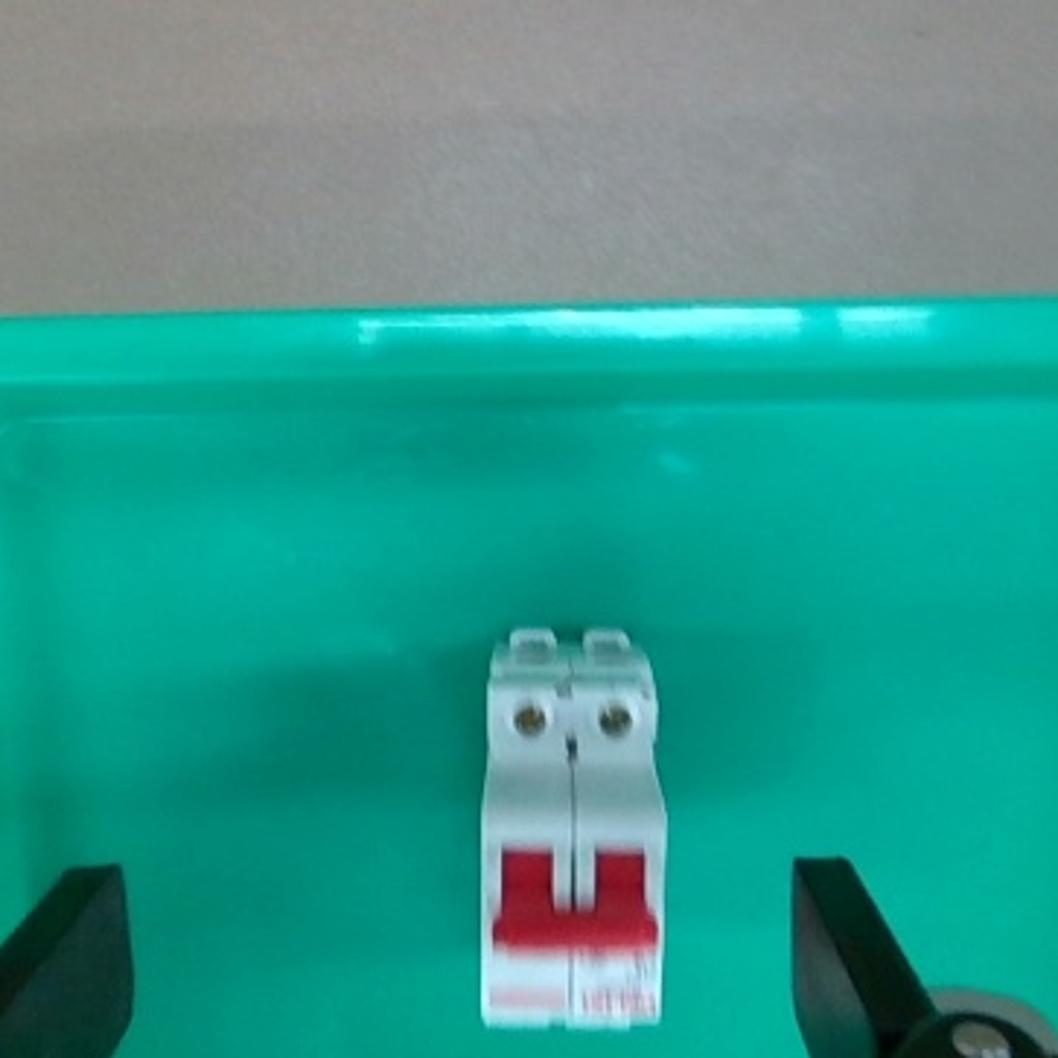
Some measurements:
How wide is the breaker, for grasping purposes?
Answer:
about 3.5 centimetres
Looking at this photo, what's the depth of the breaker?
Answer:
about 21.5 centimetres
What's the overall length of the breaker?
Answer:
about 7.9 centimetres
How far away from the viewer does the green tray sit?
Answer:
about 27.4 centimetres
